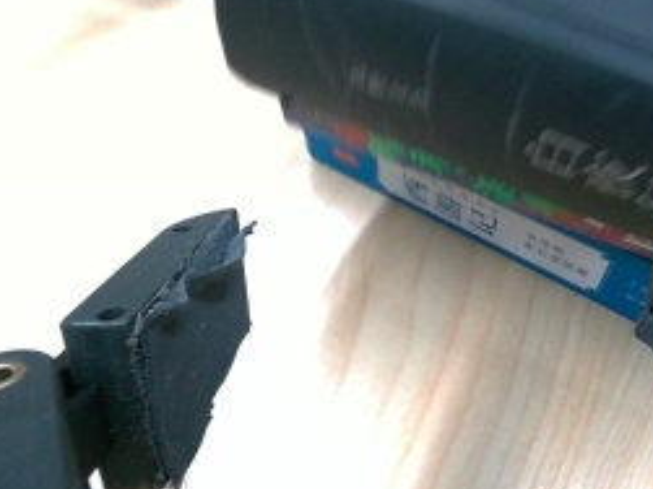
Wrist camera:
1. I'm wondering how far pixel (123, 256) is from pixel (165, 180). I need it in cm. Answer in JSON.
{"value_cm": 3.8}
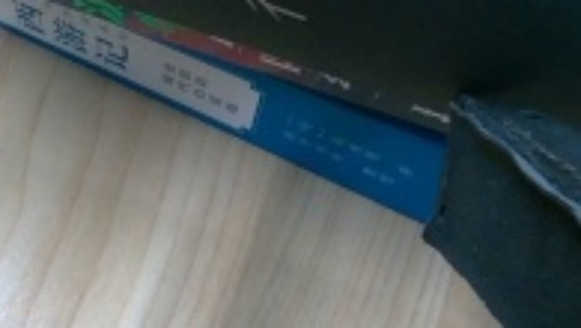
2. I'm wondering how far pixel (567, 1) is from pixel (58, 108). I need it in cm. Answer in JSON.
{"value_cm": 13.0}
